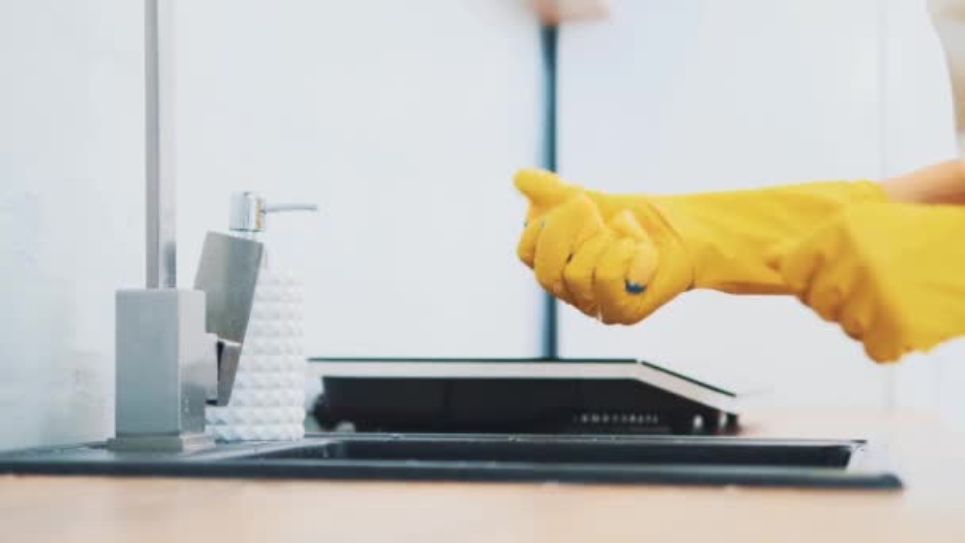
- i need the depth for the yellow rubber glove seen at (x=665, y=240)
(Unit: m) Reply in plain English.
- About 1.49 metres.
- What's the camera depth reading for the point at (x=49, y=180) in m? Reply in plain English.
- I'd estimate 1.59 metres.
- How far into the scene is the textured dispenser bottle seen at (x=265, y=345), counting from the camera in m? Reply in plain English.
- The textured dispenser bottle seen at (x=265, y=345) sits about 1.66 metres away.
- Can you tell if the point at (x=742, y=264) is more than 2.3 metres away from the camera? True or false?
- False
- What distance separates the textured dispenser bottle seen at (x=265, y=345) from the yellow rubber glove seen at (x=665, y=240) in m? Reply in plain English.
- Around 0.35 metres.
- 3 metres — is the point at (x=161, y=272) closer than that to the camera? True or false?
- True
